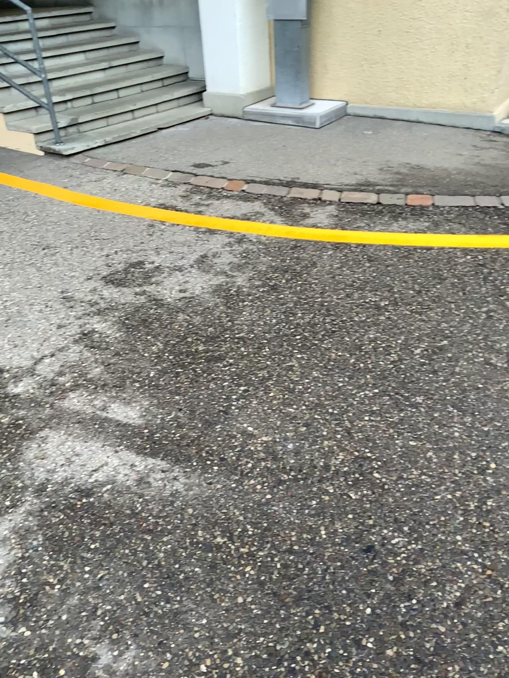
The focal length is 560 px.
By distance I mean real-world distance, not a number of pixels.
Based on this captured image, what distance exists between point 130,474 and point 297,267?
5.15 ft

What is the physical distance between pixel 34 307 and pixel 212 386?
110 cm

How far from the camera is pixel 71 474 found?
6.14ft

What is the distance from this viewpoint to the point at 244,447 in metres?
1.95

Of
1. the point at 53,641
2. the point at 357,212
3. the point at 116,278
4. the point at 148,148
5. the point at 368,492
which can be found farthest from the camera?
the point at 148,148

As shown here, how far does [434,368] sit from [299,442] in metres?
0.70

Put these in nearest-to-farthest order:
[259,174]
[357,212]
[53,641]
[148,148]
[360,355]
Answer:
[53,641] → [360,355] → [357,212] → [259,174] → [148,148]

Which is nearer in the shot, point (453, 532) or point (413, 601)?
point (413, 601)

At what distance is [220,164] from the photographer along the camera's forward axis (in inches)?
174

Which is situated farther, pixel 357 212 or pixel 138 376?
pixel 357 212

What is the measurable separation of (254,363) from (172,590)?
1.02 meters

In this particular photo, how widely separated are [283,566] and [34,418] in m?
1.09

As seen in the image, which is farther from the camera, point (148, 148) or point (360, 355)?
point (148, 148)

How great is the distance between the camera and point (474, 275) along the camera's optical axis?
9.56 ft

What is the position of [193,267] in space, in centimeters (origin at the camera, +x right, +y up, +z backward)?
(-33, 35, -306)

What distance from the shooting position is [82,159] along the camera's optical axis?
15.2 ft

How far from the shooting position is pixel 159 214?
3645 millimetres

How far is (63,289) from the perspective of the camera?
9.48 feet

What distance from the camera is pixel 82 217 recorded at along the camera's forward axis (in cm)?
367

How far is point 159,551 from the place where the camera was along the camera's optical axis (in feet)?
5.33

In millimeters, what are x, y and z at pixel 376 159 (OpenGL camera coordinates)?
(976, 1371, -4453)

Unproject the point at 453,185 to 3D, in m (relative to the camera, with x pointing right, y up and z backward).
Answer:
(1.40, 1.03, -3.94)

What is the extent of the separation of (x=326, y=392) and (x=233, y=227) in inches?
63.8
